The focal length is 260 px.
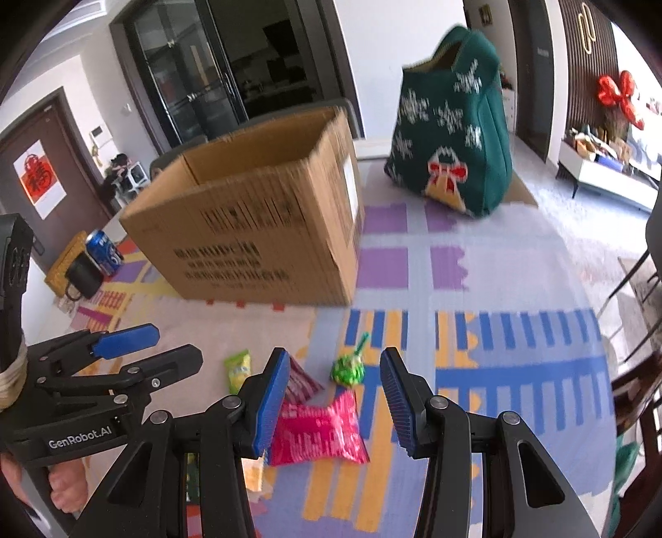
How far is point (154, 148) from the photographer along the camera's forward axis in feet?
4.641

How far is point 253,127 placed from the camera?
24.3 cm

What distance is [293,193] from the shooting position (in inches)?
5.72

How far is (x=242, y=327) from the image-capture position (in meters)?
0.257

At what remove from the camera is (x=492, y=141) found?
22.2 cm

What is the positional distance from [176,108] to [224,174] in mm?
1792

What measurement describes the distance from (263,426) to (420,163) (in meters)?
0.309

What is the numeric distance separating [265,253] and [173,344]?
18.3 centimetres

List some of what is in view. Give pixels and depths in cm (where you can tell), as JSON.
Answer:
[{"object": "blue can", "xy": [104, 250]}, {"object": "black mug", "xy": [83, 272]}, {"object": "green lollipop", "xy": [350, 368], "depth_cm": 18.1}, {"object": "green knitted bag", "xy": [451, 136], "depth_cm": 22.8}, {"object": "pink packet", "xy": [319, 431], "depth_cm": 15.2}]

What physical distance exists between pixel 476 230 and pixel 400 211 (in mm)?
104

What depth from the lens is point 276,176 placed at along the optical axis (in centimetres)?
13.7

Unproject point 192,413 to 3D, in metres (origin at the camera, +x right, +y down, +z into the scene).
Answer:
(-0.140, 0.126, 0.200)

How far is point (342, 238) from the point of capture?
0.199 m

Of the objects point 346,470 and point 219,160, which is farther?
point 219,160

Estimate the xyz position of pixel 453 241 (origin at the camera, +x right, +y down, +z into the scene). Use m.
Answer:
(0.138, -0.051, 0.271)

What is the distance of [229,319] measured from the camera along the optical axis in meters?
0.267

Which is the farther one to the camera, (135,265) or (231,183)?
(135,265)

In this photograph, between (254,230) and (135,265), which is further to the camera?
(135,265)
